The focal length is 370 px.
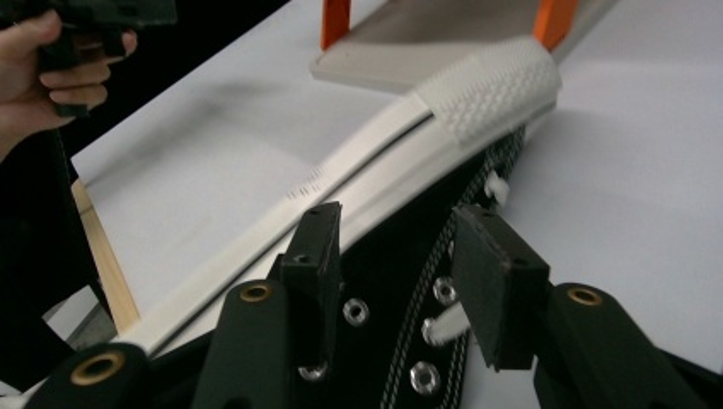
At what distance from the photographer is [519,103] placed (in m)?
0.143

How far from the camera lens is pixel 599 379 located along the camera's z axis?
5.0 centimetres

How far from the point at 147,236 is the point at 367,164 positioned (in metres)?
0.253

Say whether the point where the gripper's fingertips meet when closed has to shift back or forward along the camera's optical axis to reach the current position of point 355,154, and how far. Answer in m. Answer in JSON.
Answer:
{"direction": "forward", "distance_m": 0.021}

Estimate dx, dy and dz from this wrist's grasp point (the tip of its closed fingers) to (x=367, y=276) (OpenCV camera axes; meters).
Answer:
(-0.007, 0.019, 0.020)

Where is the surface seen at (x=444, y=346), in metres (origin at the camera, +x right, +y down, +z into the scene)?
(0.030, 0.052, 0.134)

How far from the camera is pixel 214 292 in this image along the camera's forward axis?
0.122 m

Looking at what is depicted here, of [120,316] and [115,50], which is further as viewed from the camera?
[115,50]

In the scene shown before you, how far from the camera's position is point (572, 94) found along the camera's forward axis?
215mm

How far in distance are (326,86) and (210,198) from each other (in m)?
0.152

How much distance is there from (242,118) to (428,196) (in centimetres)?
30.2

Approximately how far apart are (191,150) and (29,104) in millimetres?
139

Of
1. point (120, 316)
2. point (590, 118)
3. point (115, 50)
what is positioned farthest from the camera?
point (115, 50)

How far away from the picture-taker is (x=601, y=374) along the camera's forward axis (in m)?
0.051

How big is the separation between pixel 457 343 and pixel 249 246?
0.271 ft

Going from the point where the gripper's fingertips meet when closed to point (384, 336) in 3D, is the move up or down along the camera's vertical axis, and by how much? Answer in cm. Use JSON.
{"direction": "down", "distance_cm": 4.0}

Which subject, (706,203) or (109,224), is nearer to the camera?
(706,203)

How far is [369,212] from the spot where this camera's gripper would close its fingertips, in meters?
0.016

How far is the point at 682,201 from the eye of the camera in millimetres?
147

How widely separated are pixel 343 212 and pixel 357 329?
41 millimetres

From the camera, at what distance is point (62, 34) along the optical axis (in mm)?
314

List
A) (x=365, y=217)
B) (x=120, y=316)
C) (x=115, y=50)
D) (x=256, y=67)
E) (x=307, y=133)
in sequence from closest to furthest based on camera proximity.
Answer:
(x=365, y=217)
(x=120, y=316)
(x=307, y=133)
(x=115, y=50)
(x=256, y=67)

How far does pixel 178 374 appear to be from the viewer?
0.202ft

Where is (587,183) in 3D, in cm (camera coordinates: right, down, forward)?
(10.5, -1.0, 17.1)

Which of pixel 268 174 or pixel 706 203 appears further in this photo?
pixel 268 174

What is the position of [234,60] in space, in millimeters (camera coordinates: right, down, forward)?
(-190, -216, 555)

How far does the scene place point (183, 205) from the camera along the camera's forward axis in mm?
314
